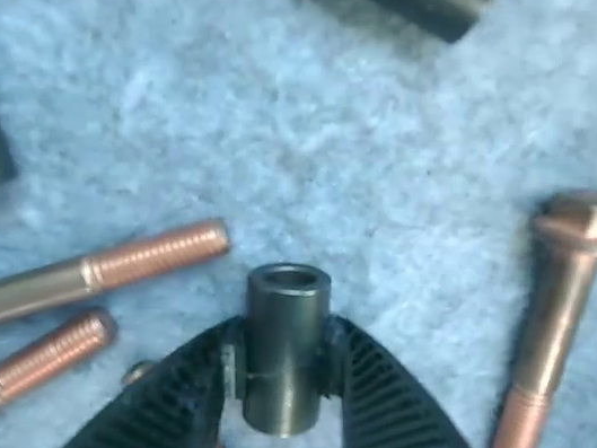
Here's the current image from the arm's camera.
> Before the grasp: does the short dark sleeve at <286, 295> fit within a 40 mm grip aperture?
yes
